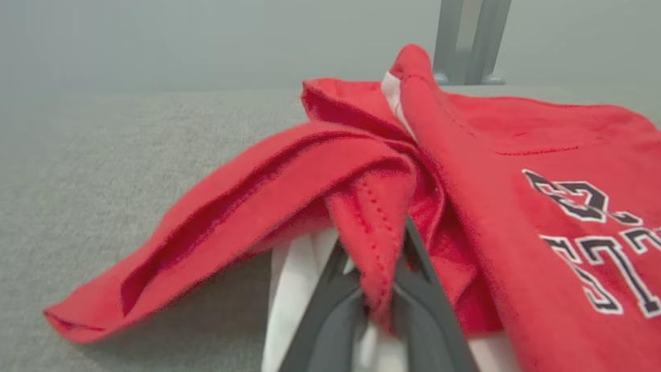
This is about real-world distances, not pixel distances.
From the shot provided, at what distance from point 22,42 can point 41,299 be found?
54.0 centimetres

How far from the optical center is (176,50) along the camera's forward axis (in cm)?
56.0

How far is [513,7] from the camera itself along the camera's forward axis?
0.528 meters

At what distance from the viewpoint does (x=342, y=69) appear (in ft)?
1.912

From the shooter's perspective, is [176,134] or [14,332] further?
[176,134]

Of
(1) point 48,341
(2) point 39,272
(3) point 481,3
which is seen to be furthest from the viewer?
(3) point 481,3

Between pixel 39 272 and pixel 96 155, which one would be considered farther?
pixel 96 155

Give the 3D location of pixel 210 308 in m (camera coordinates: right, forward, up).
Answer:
(-0.045, 0.149, -0.046)

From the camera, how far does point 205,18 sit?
53.3cm

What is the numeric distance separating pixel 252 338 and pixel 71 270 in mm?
87

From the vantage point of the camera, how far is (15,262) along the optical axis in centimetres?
17.4

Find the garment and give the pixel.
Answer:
[616, 288]

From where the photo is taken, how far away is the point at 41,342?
14.4cm

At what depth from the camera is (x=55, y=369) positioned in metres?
0.136

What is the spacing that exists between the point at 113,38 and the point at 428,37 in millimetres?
429

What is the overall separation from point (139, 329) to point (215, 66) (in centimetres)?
49.4

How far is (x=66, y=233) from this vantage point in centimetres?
18.5

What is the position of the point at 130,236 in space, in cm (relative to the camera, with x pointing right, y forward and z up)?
(-8.8, 18.0, -2.3)
